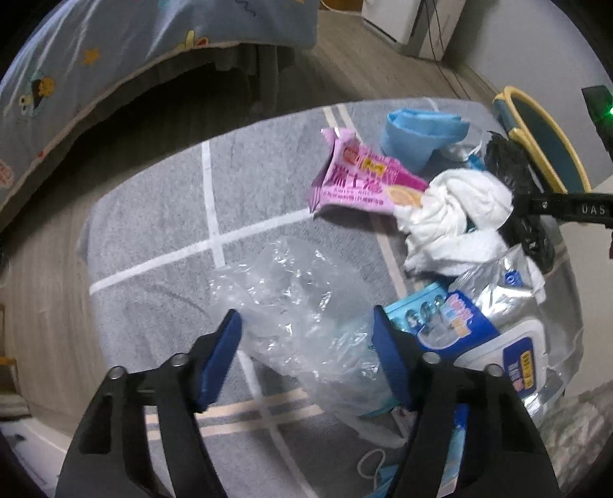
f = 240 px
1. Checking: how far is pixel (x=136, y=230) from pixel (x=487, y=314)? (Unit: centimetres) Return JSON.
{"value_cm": 25.0}
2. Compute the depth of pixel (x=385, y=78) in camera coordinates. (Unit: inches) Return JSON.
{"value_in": 21.6}
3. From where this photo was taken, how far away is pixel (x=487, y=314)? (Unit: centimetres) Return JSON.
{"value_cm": 9.3}
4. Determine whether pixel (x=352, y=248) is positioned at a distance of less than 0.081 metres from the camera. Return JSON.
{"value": false}
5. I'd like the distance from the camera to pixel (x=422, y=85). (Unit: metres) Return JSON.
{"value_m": 0.554}
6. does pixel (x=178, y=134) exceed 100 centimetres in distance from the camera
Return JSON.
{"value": false}
